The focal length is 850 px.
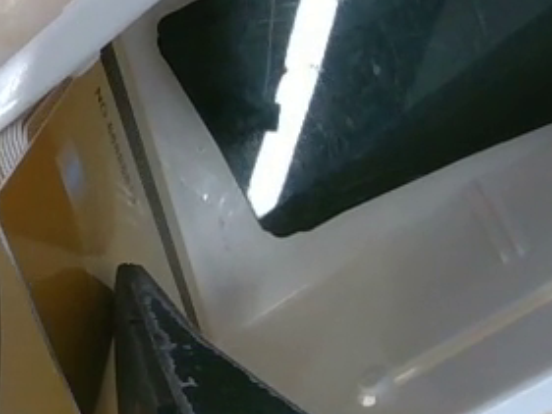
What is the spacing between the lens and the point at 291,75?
174 millimetres

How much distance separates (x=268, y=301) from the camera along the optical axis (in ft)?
0.660

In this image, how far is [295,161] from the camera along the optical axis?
0.602 feet

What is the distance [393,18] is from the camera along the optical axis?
171 mm

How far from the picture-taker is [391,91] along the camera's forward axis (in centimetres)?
17.8

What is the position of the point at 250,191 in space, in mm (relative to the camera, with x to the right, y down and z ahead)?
(-6, -3, 186)

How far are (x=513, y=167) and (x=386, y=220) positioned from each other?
0.091 feet

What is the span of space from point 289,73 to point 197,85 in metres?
0.018

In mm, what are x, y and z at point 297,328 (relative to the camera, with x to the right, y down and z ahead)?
(4, 27, 195)

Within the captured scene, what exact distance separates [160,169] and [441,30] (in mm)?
62

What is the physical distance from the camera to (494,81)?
0.180 m

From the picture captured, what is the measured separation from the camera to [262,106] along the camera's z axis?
0.579 feet

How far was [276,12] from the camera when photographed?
16.7cm

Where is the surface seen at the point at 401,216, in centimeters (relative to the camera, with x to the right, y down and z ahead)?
(2.6, 0.2, 19.6)

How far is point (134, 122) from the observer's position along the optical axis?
17.2 cm
